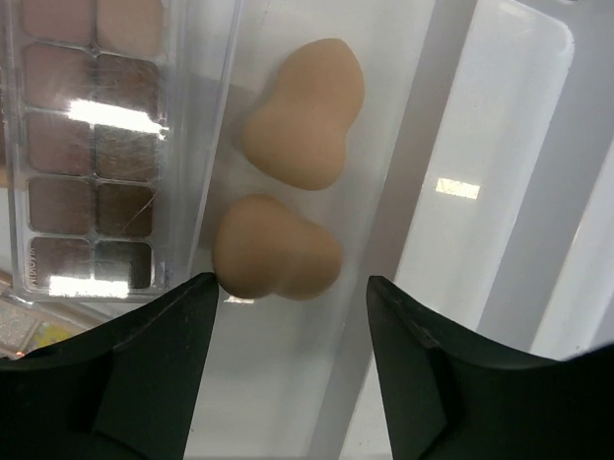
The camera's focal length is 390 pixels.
**Question:** Now determine: pixel (31, 151) or pixel (513, 241), which is farther from the camera?
**Answer:** Pixel (513, 241)

**Question:** Checking: how far is pixel (336, 196) from my camera right now?
**Answer:** 169 millimeters

**Question:** Now determine: pixel (189, 192) or pixel (214, 435), which is farther from the camera?
**Answer:** Pixel (214, 435)

**Question:** Estimate depth: pixel (91, 271).
**Answer:** 138 millimeters

**Question:** Find the depth of pixel (559, 107).
**Answer:** 187 millimeters

**Question:** Estimate the real-world distance between pixel (336, 196) and pixel (189, 192).
**Answer:** 62 millimeters

